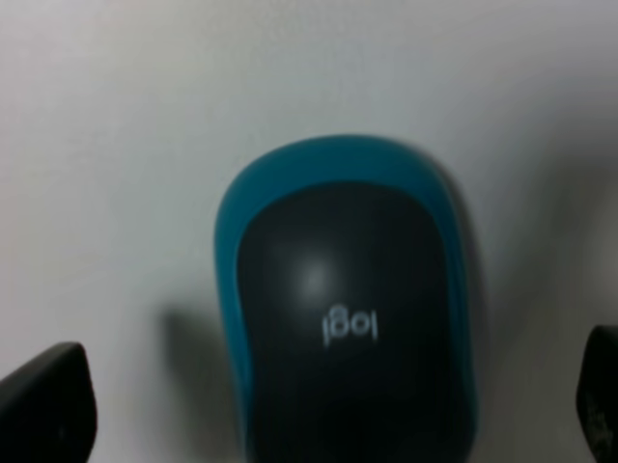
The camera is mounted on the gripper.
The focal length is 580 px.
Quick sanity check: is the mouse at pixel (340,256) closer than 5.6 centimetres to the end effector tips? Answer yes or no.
yes
